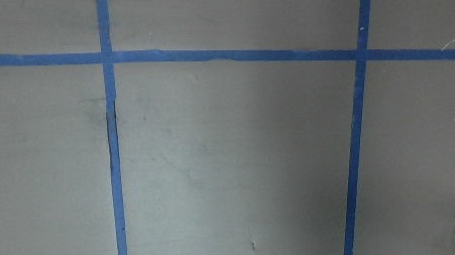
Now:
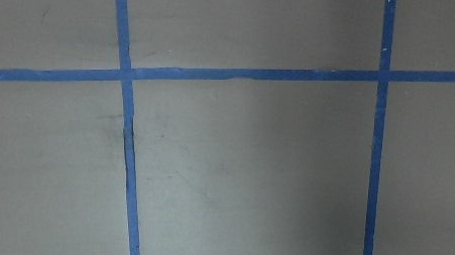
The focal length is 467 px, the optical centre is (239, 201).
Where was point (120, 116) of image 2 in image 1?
[102, 99]
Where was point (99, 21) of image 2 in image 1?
[78, 5]
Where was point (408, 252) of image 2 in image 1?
[389, 229]
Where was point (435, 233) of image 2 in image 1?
[415, 210]
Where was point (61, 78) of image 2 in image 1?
[42, 62]
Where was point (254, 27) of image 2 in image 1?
[232, 8]
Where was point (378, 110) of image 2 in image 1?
[357, 89]
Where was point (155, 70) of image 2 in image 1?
[136, 52]
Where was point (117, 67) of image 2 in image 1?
[98, 50]
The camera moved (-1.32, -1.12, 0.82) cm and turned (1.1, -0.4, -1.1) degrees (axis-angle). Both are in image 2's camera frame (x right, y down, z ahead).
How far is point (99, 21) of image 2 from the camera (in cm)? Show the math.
In image 1: (78, 5)
Lens distortion: small
With the camera's turn undone = (78, 5) rotated by (-1.1, 0.4, 1.1) degrees = (87, 13)
Parallax in x = 87 − 99 = -12 px
Pixels from centre = 87 − 239 = -152 px
Depth = (focal length × move right − pixels from centre × move ahead) ÷ parallax = (467 × (-1.32) − (-152) × 0.82) ÷ (-12) = (-616.44 − (-124.64)) ÷ (-12) = -491.8 ÷ (-12) = 41.0 cm
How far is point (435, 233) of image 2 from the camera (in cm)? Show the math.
In image 1: (415, 210)
Lens distortion: small
With the camera's turn undone = (415, 210) rotated by (-1.1, 0.4, 1.1) degrees = (419, 222)
Parallax in x = 419 − 435 = -16 px
Pixels from centre = 419 − 239 = 180 px
Depth = (focal length × move right − pixels from centre × move ahead) ÷ parallax = (467 × (-1.32) − 180 × 0.82) ÷ (-16) = (-616.44 − 147.6) ÷ (-16) = -764.04 ÷ (-16) = 47.8 cm
